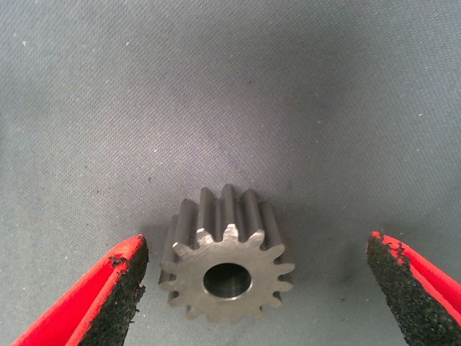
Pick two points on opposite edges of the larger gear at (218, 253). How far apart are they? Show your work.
True span: about 3.7 cm
Edge pixels: (164, 248), (283, 261)
Span in pixels = sqrt((283 - 164)^2 + (261 - 248)^2) = 120 px
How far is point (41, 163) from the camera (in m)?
0.094
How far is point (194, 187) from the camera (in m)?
0.102
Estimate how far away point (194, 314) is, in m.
0.091
